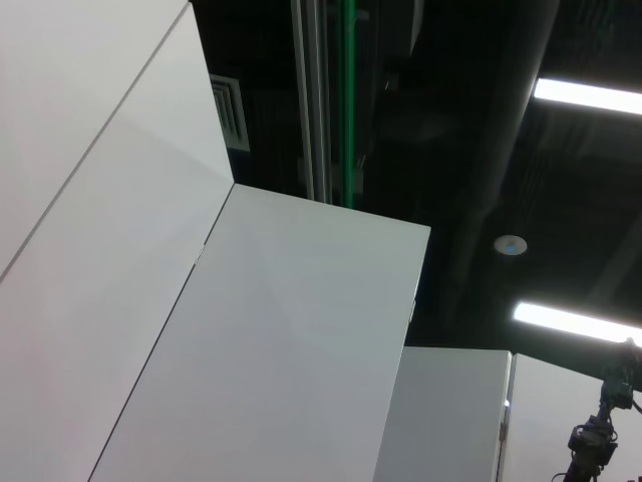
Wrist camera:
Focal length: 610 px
**Question:** What's the range from the camera to point <470, 135>?
**Answer:** around 2.7 meters

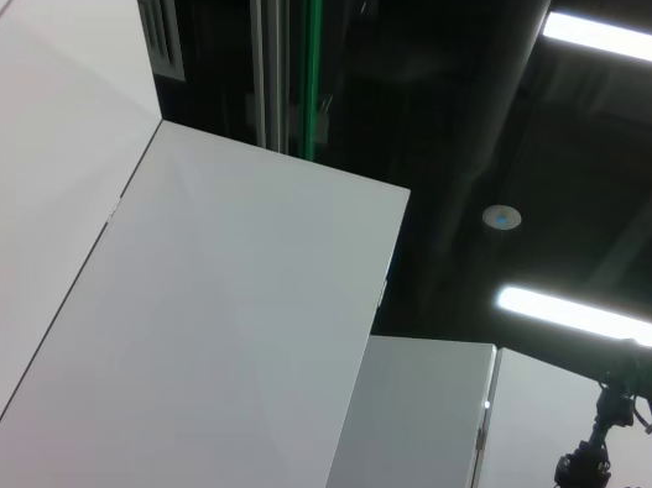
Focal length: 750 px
**Question:** What's the range from the camera to point <253, 193>?
**Answer:** around 1.1 meters

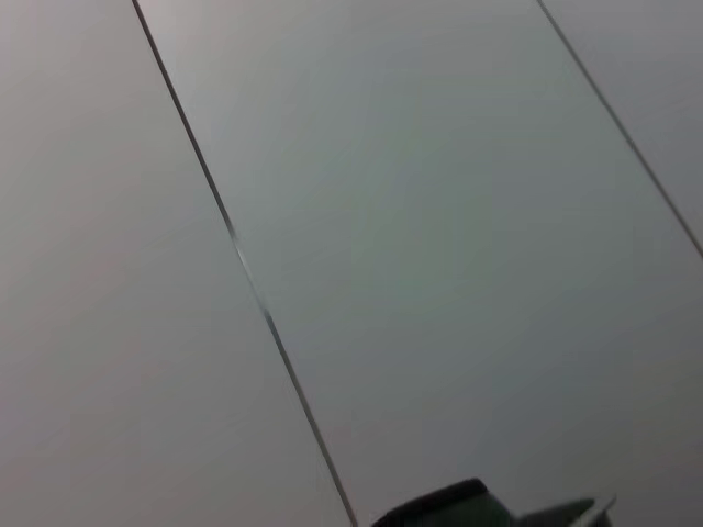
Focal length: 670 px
**Question:** What's the range from the camera to point <589, 132>?
**Answer:** around 0.6 meters

